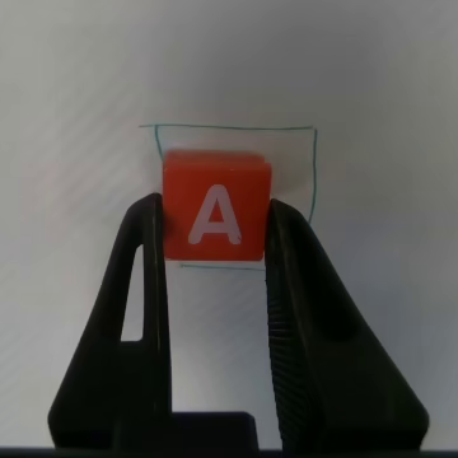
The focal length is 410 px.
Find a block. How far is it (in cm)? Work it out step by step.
Position in the image: (215, 180)
Edges: (163, 205), (267, 205)
Span in the image = 267 - 163 = 104 px
Real span ≈ 3.0 cm
Distance = focal length × real span / span in the image = 410 × 3.0 / 104 = 11.8 cm
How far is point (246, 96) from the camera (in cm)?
11.9
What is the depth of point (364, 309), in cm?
14.8
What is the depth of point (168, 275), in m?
0.144
